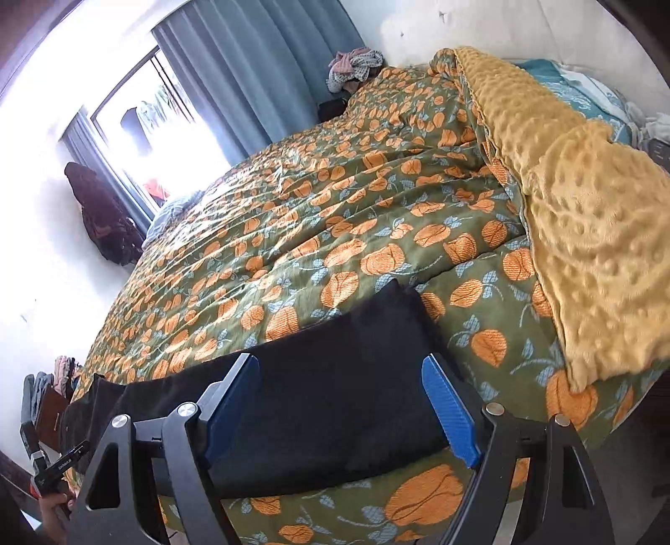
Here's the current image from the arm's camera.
The surface at (433, 182) and the surface at (156, 291) sit about 67.2 cm from each other.
In camera coordinates, the surface at (369, 140) has a depth of 63.1 cm.
The distance from the camera to the surface at (178, 314) is 44.2 cm.
The surface at (332, 493) appears at a camera distance of 13.7 cm.
A string stretched from the surface at (369, 140) to the surface at (396, 77) would measure 58.6 cm.
